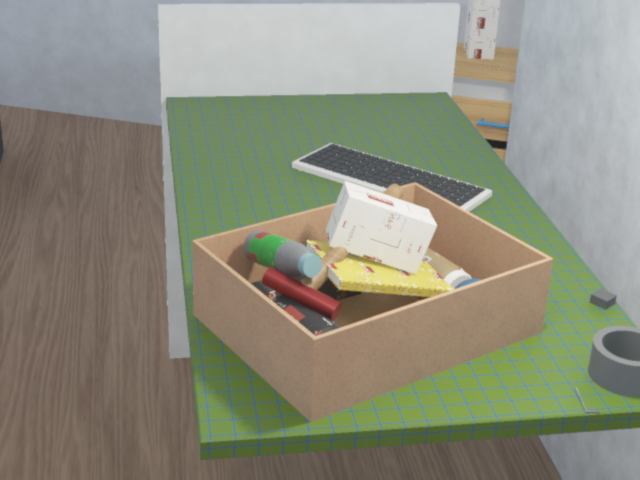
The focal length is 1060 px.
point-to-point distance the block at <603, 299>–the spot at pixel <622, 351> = 0.5 feet
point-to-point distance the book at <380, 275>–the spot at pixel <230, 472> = 3.2 feet
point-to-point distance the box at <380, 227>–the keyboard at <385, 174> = 1.7 feet
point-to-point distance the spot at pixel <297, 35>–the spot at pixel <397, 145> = 1.3 feet
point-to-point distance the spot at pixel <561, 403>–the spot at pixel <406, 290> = 0.8 feet
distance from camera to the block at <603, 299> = 5.2 feet
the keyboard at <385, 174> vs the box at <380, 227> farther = the keyboard
